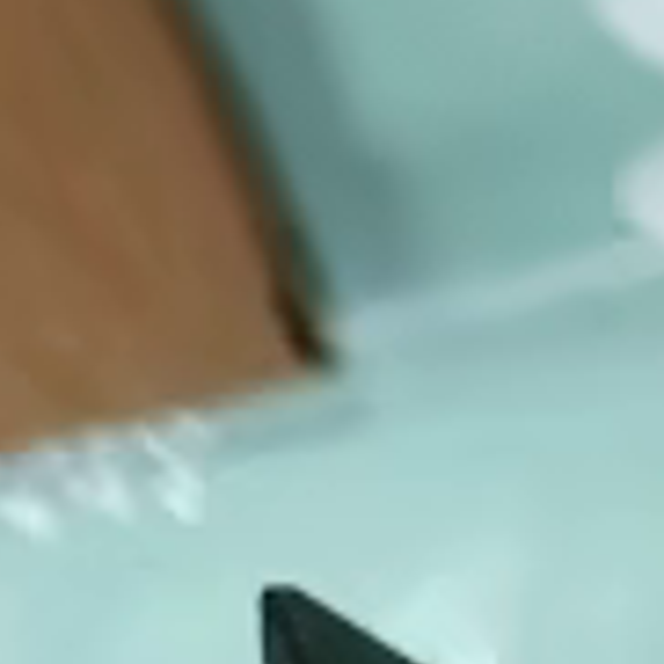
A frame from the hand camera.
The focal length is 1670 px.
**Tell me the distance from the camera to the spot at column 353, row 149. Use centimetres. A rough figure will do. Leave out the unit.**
21

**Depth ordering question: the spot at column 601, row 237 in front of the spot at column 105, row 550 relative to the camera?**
yep

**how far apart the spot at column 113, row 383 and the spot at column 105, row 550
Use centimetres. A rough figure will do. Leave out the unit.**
3

